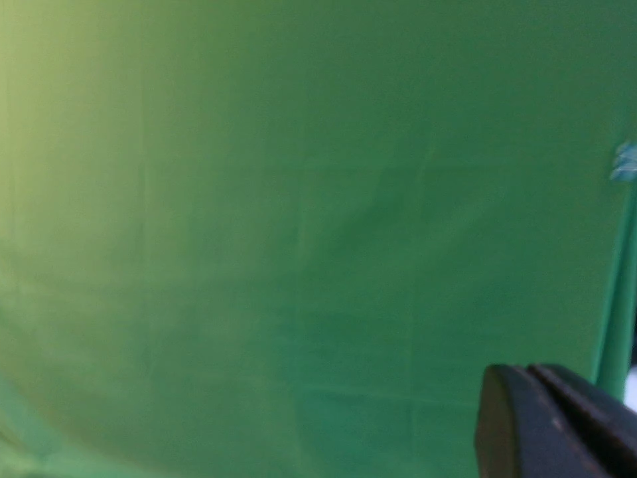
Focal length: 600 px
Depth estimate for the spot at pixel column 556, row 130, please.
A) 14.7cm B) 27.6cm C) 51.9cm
C
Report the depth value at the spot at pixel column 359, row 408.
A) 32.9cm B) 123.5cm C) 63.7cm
C
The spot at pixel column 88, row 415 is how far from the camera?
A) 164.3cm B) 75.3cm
B
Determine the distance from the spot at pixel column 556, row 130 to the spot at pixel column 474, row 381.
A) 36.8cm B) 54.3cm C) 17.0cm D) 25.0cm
D
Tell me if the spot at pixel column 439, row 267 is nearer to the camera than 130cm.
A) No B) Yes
B
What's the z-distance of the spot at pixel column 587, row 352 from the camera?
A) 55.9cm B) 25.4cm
A
